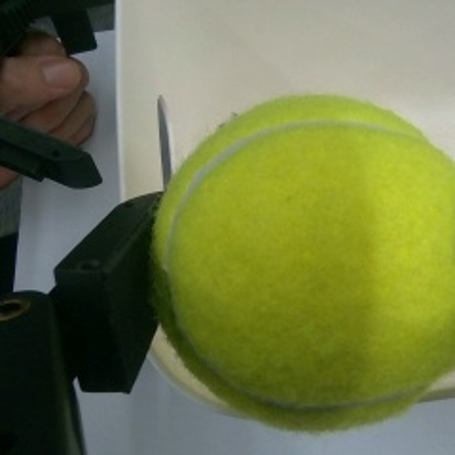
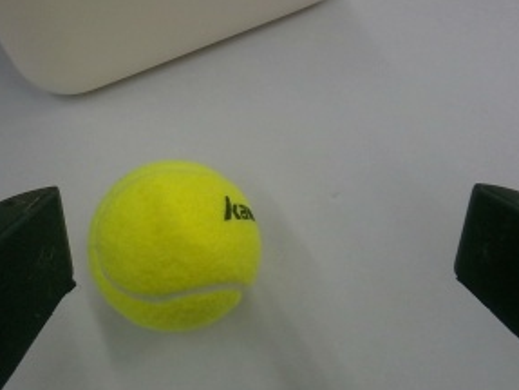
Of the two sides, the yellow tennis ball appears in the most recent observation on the left.
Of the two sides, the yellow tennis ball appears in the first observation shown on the right.
